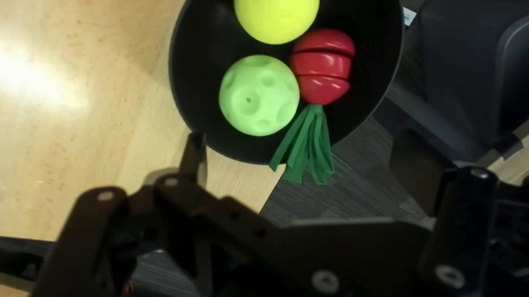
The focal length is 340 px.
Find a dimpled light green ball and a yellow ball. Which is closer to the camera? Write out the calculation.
Dimpled light green ball: pixel (259, 96), depth ~ 24.2 cm
Yellow ball: pixel (277, 5), depth ~ 21.7 cm
Depths: 21.7 < 24.2
Closer to the camera: yellow ball
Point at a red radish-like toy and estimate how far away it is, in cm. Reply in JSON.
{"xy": [321, 65], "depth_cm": 25.8}
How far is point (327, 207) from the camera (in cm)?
175.1
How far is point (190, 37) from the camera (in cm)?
23.9
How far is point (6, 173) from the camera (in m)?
0.299
